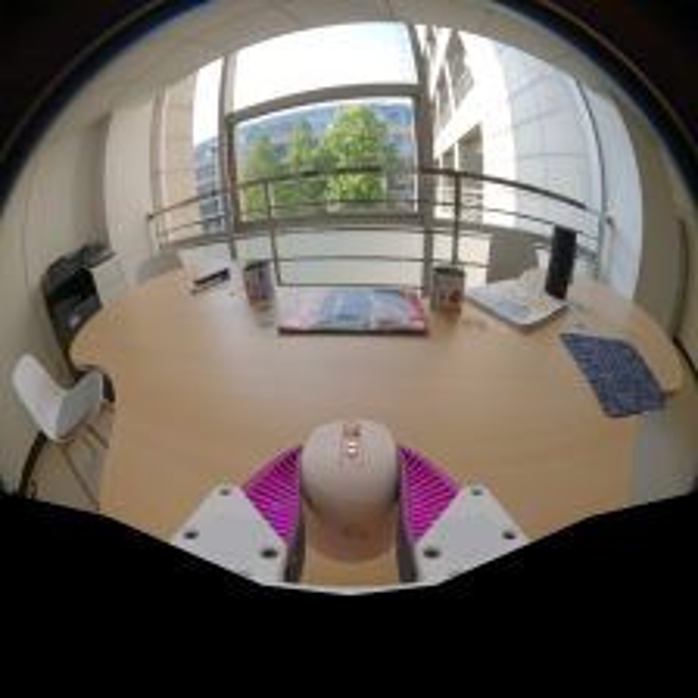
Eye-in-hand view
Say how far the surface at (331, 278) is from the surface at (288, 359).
65.8 inches.
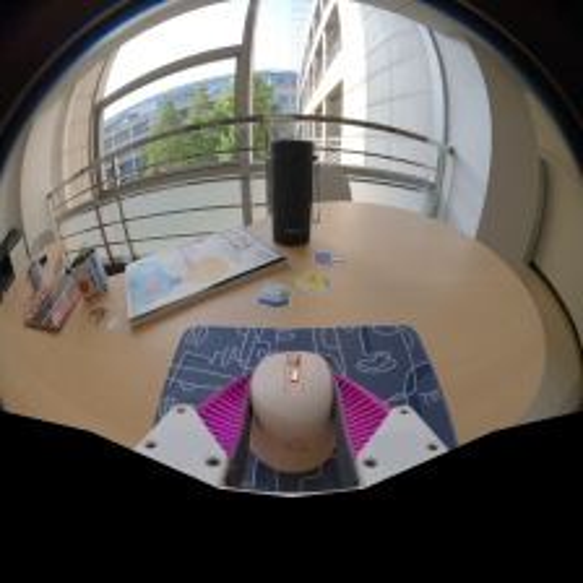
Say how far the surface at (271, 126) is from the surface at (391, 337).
59.0 inches.
